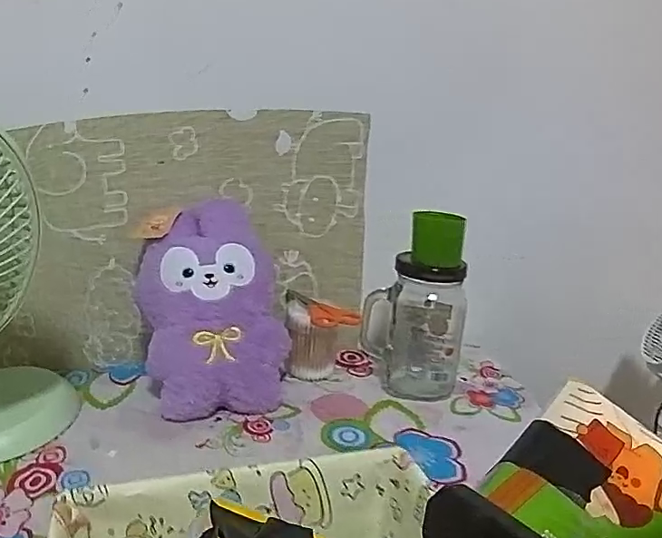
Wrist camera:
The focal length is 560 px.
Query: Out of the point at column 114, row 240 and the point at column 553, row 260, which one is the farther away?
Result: The point at column 553, row 260
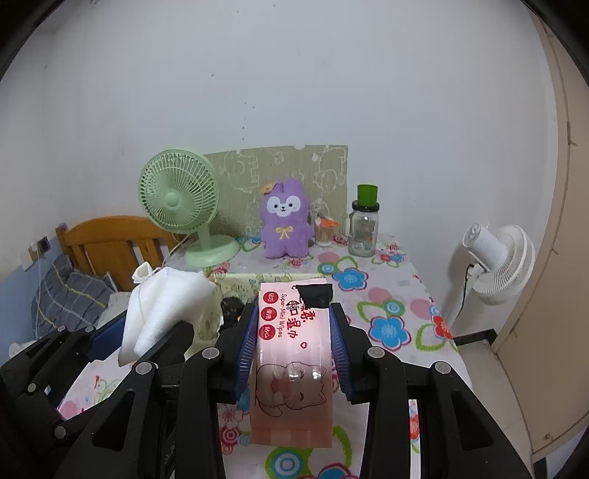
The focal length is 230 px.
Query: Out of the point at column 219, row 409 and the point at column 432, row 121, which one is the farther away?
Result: The point at column 432, row 121
